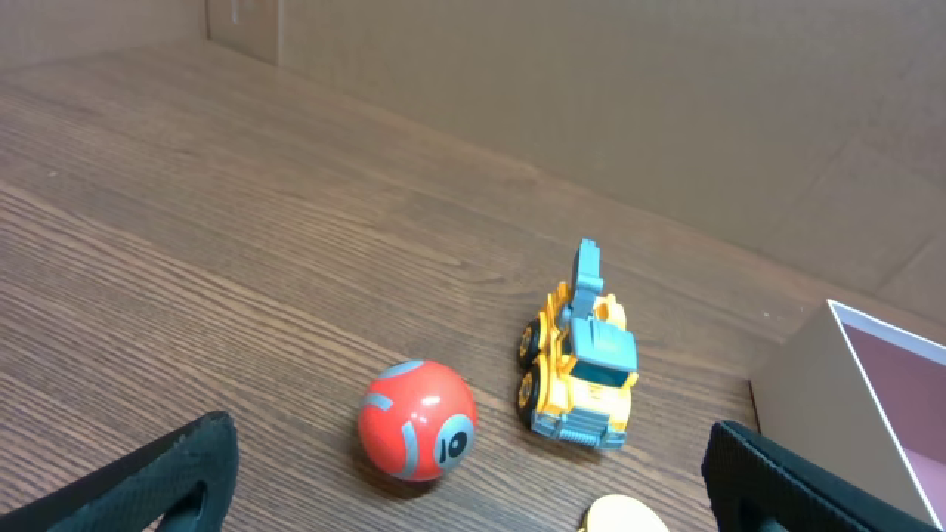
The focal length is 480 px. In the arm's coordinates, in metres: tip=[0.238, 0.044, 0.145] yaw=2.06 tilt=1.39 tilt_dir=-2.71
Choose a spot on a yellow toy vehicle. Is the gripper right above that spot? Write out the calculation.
Yellow toy vehicle: at (577, 348)
Going straight down, the gripper lands: below the picture
Error right in the picture ≈ 0.087 m
Error up in the picture ≈ 0.132 m
Picture right, in the arm's axes = (cos(yaw), sin(yaw)) = (cos(2.06), sin(2.06)) = (-0.470, 0.883)
Picture up, in the arm's axes = (-sin(yaw), cos(yaw)) = (-0.883, -0.470)
Move = error right × picture right + error up × picture up = 0.087 × (-0.470, 0.883) + 0.132 × (-0.883, -0.470) = (-0.157, 0.015) m
Target = tip + move = (0.238, 0.044) + (-0.157, 0.015) = (0.081, 0.059) m
Length of the move = √((-0.157)² + 0.015²) = 0.158 m
Lined up (within 0.02 m)? 0.158 ≥ 0.02, so no
